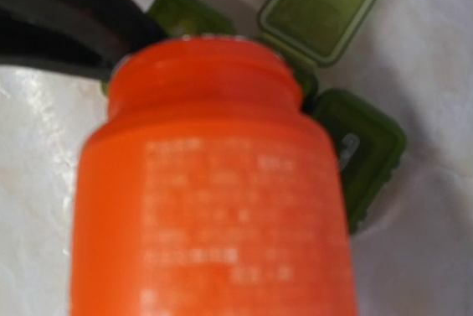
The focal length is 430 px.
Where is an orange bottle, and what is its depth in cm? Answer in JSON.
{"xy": [209, 214], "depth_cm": 5.6}
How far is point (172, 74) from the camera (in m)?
0.074
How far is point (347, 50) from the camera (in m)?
0.143
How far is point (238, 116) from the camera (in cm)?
6.4
